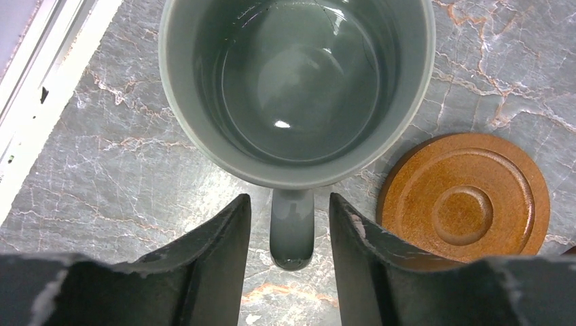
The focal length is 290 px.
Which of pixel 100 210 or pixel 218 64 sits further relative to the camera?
pixel 100 210

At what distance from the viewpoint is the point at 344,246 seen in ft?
0.340

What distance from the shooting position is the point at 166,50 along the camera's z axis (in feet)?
0.308

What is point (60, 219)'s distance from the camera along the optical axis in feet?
0.660

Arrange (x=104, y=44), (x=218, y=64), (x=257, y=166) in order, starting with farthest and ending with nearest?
1. (x=104, y=44)
2. (x=218, y=64)
3. (x=257, y=166)

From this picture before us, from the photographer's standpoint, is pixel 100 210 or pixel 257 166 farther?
pixel 100 210

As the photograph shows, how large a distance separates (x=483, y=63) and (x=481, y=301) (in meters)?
0.199

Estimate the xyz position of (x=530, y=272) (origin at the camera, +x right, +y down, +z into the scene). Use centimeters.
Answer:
(2.7, 1.2, 3.3)

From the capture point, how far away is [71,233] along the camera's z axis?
0.202 metres

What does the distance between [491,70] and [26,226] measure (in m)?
0.330

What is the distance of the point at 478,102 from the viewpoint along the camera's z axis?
0.190 metres

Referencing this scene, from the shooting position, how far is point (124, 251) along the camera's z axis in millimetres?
204

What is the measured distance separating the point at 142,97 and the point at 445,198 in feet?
0.683

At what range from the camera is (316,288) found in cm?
20.7

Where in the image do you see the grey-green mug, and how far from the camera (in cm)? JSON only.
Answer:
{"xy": [295, 81], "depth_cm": 16.5}

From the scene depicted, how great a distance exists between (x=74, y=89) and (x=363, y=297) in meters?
0.212

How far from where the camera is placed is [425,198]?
0.618 feet

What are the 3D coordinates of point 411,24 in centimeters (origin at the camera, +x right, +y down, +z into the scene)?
(4.1, -4.8, 10.1)

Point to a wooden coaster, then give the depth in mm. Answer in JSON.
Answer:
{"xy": [465, 197], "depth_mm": 191}
